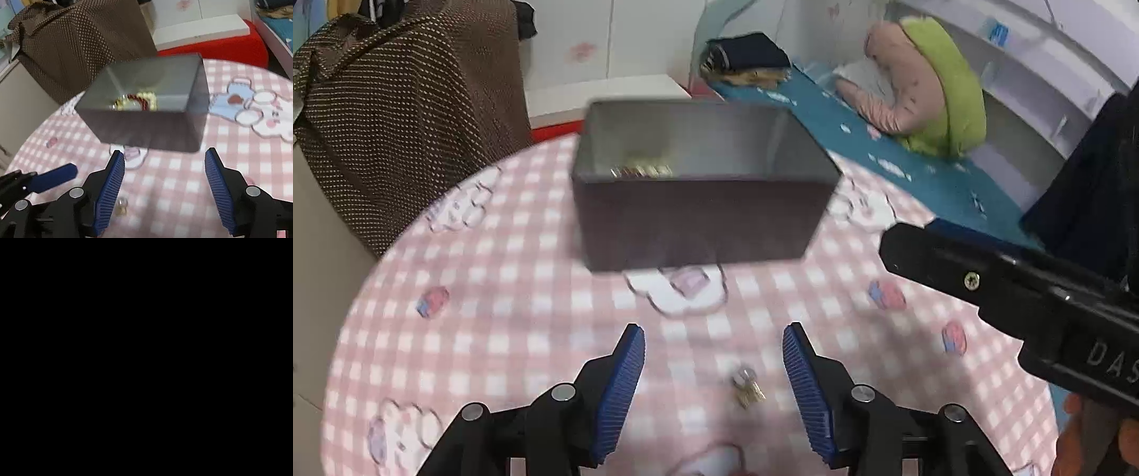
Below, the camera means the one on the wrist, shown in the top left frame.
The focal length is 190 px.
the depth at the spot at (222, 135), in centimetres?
roughly 21.3 cm
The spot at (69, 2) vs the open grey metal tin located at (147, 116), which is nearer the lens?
the open grey metal tin located at (147, 116)
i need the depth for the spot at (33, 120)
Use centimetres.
roughly 88.3 cm
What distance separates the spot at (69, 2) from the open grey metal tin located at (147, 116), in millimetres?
roughly 1346 mm
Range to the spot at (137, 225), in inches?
roughly 6.9 in
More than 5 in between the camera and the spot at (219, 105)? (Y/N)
Y
